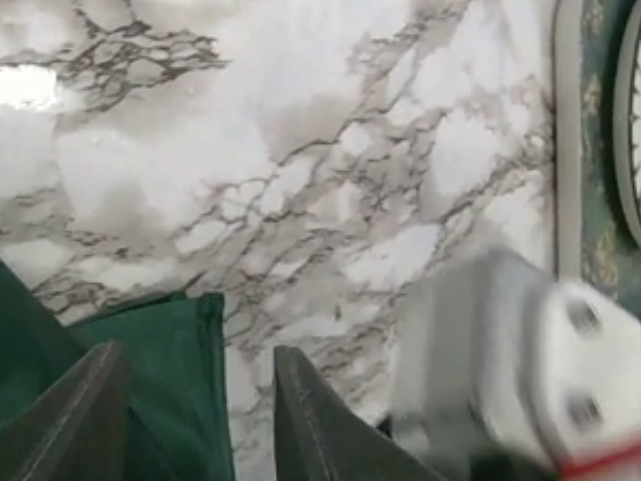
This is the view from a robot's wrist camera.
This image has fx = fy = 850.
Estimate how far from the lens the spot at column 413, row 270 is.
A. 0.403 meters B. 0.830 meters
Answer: A
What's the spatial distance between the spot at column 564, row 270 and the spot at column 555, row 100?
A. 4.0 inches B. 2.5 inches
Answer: A
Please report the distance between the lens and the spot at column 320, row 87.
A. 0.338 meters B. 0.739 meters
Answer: A
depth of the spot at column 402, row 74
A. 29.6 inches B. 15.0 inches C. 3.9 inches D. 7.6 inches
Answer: B
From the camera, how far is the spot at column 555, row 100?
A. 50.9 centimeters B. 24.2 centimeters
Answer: A
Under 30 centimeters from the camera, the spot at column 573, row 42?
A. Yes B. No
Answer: B
